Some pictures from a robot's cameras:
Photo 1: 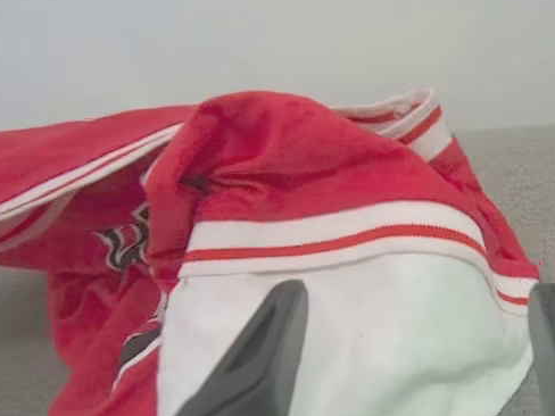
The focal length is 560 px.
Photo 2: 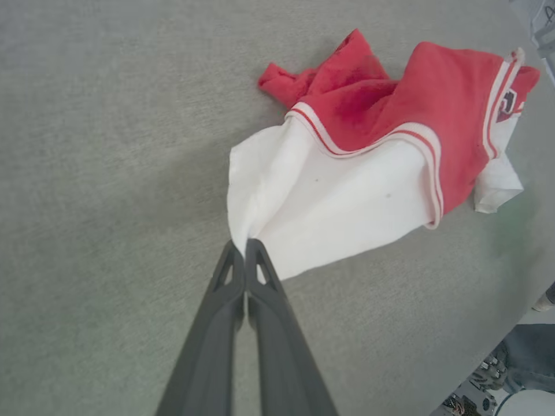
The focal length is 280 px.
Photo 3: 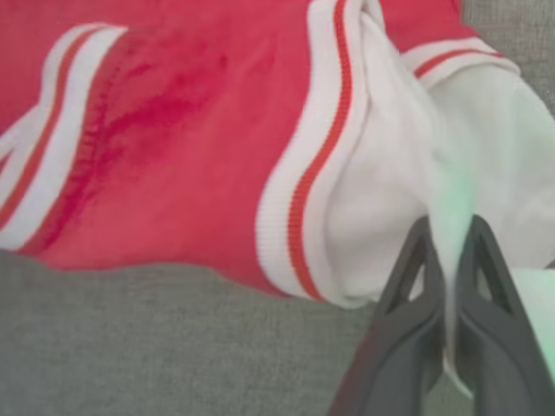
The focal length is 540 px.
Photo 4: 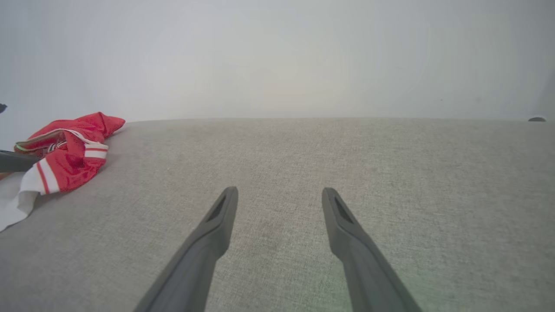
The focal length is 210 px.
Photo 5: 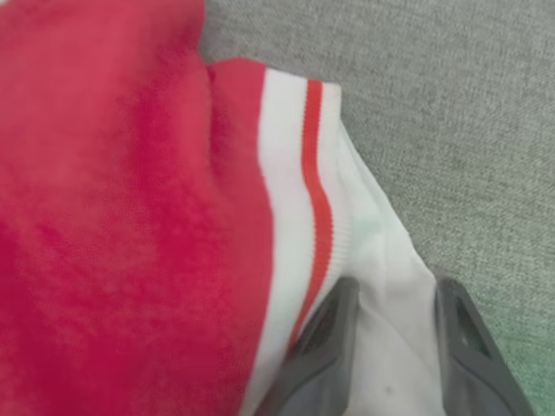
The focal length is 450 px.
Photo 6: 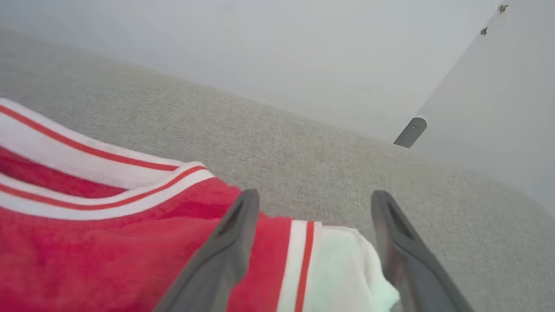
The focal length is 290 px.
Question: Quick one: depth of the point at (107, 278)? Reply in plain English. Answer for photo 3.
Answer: The point at (107, 278) appears at a camera distance of 21.3 centimetres.

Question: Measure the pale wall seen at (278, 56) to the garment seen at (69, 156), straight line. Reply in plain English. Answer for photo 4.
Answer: distance from the pale wall seen at (278, 56) to the garment seen at (69, 156) is roughly 40.8 centimetres

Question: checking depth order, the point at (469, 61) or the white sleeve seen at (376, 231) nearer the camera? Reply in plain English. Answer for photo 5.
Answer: Of the point at (469, 61) and the white sleeve seen at (376, 231), the shallower in depth is the white sleeve seen at (376, 231).

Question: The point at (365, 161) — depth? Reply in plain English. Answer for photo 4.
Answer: In camera coordinates, the point at (365, 161) has a depth of 20.4 centimetres.

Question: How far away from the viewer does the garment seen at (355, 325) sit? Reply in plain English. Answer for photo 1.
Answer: The garment seen at (355, 325) is at a depth of 15.8 centimetres.

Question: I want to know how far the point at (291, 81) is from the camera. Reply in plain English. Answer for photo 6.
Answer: Along the camera's viewing axis, the point at (291, 81) is 44.8 centimetres out.

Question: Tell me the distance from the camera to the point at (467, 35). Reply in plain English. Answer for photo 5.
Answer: The point at (467, 35) sits 12.7 centimetres from the camera.

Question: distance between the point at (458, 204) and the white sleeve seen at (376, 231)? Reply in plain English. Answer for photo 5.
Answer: The vector from the point at (458, 204) to the white sleeve seen at (376, 231) has a length of 2.7 centimetres.

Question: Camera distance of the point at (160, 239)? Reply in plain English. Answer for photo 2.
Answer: The z-distance from the camera to the point at (160, 239) is 19.5 centimetres.

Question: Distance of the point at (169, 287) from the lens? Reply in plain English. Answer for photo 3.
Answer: The image puts the point at (169, 287) at a depth of 20.4 centimetres.

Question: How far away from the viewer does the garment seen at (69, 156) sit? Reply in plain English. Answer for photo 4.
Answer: The z-distance from the camera to the garment seen at (69, 156) is 26.9 centimetres.

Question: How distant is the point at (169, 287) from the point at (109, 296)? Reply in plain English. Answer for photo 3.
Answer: The Euclidean distance from the point at (109, 296) to the point at (169, 287) measures 2.2 centimetres.

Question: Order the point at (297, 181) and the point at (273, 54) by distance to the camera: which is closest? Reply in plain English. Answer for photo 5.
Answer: Looking at the point at (297, 181) and the point at (273, 54), the camera sits closer to the point at (297, 181).

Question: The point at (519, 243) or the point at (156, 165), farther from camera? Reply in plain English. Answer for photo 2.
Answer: Comparing the point at (519, 243) with the point at (156, 165), the object at greater depth is the point at (519, 243).

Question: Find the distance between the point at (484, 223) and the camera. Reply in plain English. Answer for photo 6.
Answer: The distance between the lens and the point at (484, 223) is 28.4 centimetres.

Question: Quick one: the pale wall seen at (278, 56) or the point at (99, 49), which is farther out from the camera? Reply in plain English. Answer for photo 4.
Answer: Of the point at (99, 49) and the pale wall seen at (278, 56), the one sitting further away is the point at (99, 49).

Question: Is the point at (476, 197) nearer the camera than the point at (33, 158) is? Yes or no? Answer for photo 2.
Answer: No

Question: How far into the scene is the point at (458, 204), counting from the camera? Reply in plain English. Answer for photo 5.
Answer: The range from the camera to the point at (458, 204) is 11.1 centimetres.

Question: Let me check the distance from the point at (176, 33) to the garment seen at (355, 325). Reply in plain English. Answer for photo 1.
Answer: Taking depth into account, the point at (176, 33) and the garment seen at (355, 325) are 50.9 centimetres apart.

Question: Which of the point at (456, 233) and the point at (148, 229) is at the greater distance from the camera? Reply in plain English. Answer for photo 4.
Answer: Seen from the camera, of the point at (456, 233) and the point at (148, 229) the further one is the point at (148, 229).

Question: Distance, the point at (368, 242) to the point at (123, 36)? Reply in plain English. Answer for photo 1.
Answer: The straight-line distance between the point at (368, 242) and the point at (123, 36) is 52.8 centimetres.

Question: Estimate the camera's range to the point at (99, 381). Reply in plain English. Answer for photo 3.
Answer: In camera coordinates, the point at (99, 381) has a depth of 21.1 centimetres.

